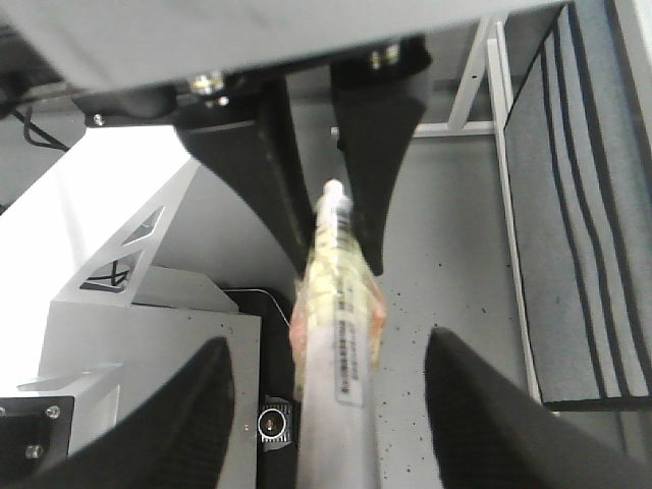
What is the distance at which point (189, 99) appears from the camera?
11.2 cm

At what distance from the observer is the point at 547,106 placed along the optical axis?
55.5 centimetres

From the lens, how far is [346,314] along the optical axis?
114 mm

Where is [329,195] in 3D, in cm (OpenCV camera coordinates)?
(0.0, -1.3, 16.1)

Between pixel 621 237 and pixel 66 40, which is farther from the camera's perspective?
pixel 621 237

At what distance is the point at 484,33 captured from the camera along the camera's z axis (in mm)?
836

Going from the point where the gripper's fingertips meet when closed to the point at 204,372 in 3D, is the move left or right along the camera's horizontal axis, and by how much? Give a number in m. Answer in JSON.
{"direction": "left", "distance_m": 0.024}

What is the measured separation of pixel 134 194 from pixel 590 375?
447 millimetres

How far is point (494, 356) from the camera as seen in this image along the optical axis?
40.91 inches

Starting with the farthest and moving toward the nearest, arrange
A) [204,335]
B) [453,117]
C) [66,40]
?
[453,117]
[204,335]
[66,40]

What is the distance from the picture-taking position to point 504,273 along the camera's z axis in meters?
1.095

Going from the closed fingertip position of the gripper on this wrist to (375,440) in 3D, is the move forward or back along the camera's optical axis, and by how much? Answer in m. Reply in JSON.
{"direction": "back", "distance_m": 0.024}

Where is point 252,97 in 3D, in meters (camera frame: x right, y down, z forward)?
(-0.017, -0.030, 0.111)

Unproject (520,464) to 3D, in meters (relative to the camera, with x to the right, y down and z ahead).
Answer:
(0.025, 0.031, 0.067)

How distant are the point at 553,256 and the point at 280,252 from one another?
71.2cm

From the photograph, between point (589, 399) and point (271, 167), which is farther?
point (589, 399)

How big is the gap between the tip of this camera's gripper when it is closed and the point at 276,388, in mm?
845

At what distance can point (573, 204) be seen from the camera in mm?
493

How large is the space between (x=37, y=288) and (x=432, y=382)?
0.471 meters

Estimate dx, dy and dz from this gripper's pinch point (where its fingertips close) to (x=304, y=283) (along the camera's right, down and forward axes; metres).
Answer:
(-0.008, -0.018, 0.020)

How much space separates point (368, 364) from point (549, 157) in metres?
0.510

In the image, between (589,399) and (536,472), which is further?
(589,399)

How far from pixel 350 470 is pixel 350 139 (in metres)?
0.070

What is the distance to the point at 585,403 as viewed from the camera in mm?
484

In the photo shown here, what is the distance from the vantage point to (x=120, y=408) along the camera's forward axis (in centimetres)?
52.4

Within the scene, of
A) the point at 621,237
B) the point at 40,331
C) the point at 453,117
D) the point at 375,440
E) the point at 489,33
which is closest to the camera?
the point at 375,440
